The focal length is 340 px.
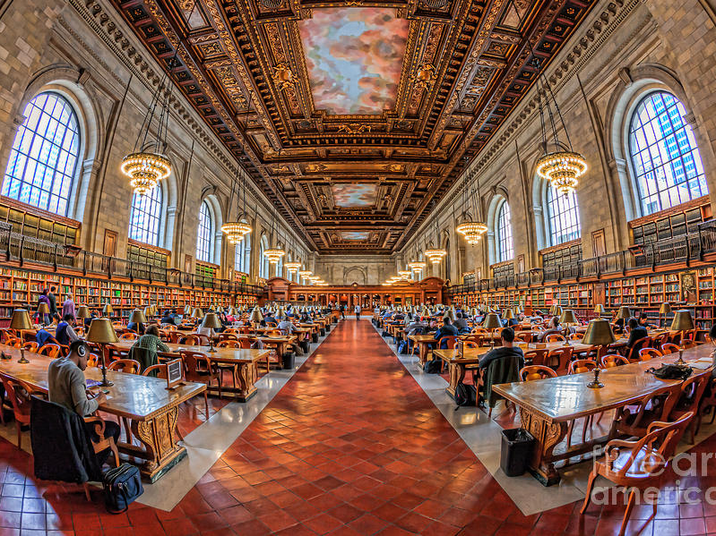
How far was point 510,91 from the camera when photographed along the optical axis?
1242 cm

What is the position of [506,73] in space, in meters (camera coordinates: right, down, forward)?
(4.89, -6.40, 11.18)

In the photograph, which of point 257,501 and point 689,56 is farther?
point 689,56

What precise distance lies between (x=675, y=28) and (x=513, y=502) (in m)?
11.0

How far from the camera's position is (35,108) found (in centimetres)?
907

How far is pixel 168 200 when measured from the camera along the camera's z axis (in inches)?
593

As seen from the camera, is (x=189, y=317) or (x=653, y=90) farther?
(x=189, y=317)

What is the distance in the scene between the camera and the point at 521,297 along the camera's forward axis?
620 inches

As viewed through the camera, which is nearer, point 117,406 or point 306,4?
point 117,406

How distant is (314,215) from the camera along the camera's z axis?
2850 centimetres

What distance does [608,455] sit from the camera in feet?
6.81

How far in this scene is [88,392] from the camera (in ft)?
8.82

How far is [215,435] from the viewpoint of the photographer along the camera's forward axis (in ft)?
11.3

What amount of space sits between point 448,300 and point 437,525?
25887mm

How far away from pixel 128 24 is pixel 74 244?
6622 mm

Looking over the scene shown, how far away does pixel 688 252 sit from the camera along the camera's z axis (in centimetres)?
790

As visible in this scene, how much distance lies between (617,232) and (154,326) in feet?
41.8

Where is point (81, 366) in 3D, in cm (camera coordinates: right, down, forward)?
(-208, 74, 248)

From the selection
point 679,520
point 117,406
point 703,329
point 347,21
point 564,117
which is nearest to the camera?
point 679,520

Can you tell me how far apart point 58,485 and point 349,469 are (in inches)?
83.7

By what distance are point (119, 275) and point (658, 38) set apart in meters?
17.2

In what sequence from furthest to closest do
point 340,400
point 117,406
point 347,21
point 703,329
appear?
point 347,21
point 703,329
point 340,400
point 117,406

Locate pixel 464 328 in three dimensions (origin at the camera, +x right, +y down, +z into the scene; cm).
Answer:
(254, 146, 810)
